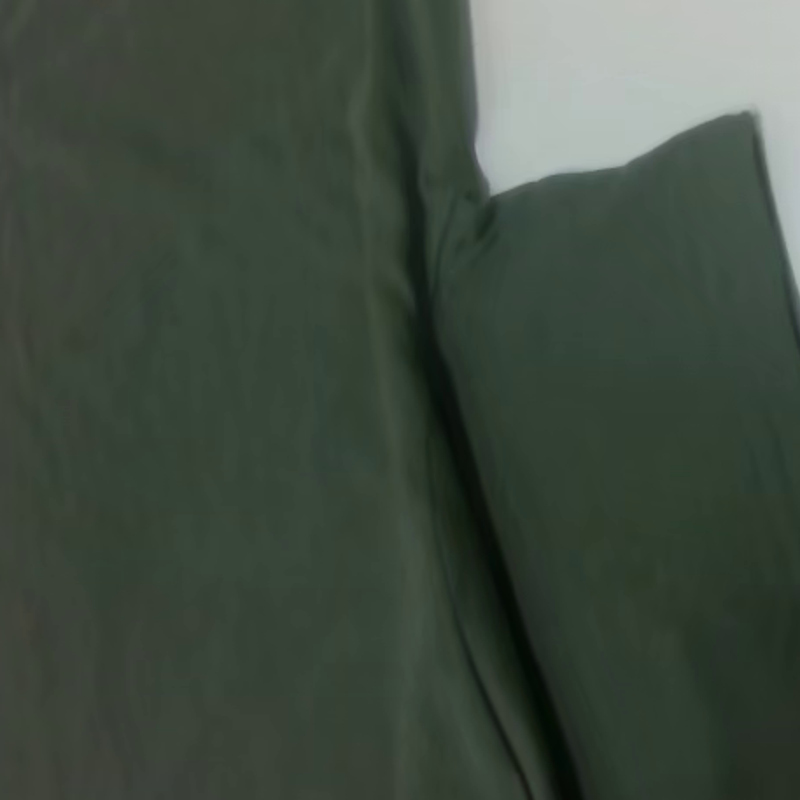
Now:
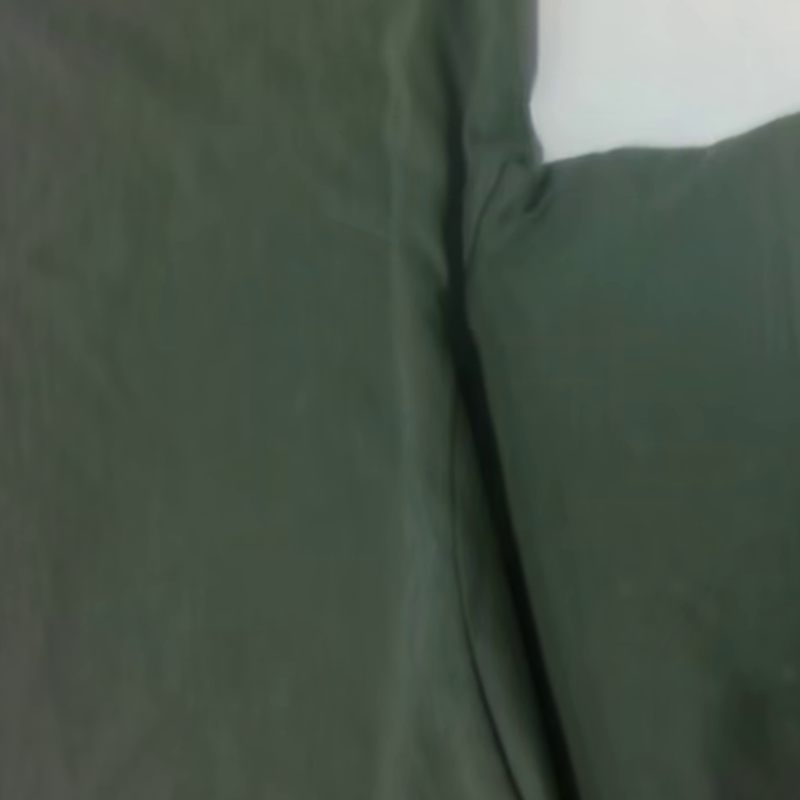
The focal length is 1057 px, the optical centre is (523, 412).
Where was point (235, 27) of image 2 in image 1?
[221, 109]
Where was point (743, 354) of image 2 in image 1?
[668, 343]
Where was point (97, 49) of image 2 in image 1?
[105, 143]
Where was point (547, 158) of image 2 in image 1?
[492, 191]
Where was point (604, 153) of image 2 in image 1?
[539, 182]
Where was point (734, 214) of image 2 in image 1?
[650, 222]
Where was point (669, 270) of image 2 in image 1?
[601, 278]
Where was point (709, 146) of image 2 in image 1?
[623, 165]
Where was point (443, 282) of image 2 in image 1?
[411, 311]
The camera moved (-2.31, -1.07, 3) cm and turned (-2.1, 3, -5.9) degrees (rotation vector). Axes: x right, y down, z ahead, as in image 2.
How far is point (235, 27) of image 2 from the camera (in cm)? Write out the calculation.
In image 1: (221, 109)
Lens distortion: small
With the camera's turn undone = (221, 109) rotated by (2.1, -3, 5.9) degrees = (192, 28)
Disparity in x = 192 − 235 = -43 px
Pixels from centre = 192 − 523 = -331 px
Depth = (focal length × move right − pixels from centre × move ahead) ÷ disparity = (1057 × (-2.31) − (-331) × 3) ÷ (-43) = (-2441.67 − (-993)) ÷ (-43) = -1448.67 ÷ (-43) = 33.7 cm
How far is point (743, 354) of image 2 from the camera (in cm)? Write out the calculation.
In image 1: (668, 343)
Lens distortion: small
With the camera's turn undone = (668, 343) rotated by (2.1, -3, 5.9) degrees = (621, 317)
Disparity in x = 621 − 743 = -122 px
Pixels from centre = 621 − 523 = 98 px
Depth = (focal length × move right − pixels from centre × move ahead) ÷ disparity = (1057 × (-2.31) − 98 × 3) ÷ (-122) = (-2441.67 − 294) ÷ (-122) = -2735.67 ÷ (-122) = 22.4 cm
